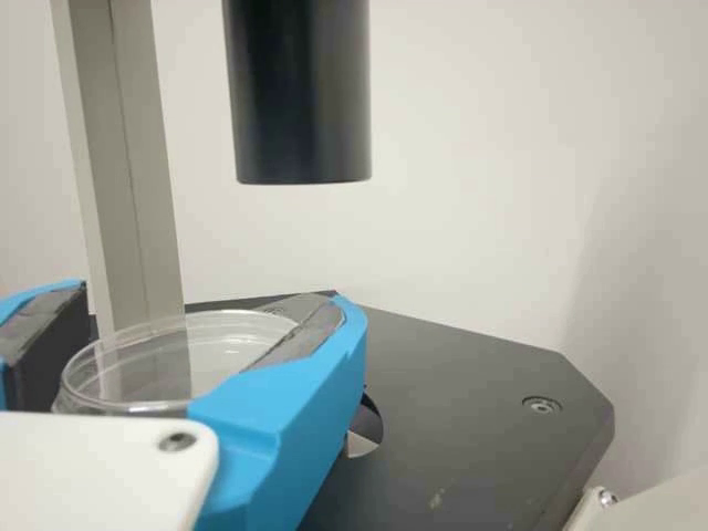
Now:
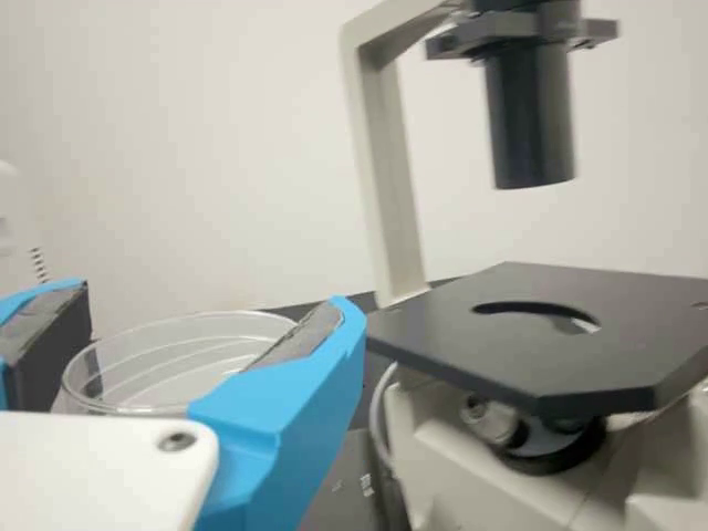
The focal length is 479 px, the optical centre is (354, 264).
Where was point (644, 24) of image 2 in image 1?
out of view
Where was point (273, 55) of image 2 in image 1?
out of view
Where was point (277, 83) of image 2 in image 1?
out of view
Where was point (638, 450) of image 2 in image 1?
out of view
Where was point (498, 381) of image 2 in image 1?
out of view
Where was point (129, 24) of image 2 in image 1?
out of view
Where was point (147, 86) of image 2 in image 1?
out of view
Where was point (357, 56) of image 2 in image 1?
out of view
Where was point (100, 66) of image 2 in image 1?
out of view
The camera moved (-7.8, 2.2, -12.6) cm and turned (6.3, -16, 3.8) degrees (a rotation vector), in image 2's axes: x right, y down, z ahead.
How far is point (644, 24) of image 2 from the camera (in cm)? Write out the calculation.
Same point in image 1: out of view, so can't triangulate
Estimated depth ≈ 93.6 cm
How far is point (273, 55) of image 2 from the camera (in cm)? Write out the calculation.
Same point in image 1: out of view, so can't triangulate
Estimated depth ≈ 105.4 cm
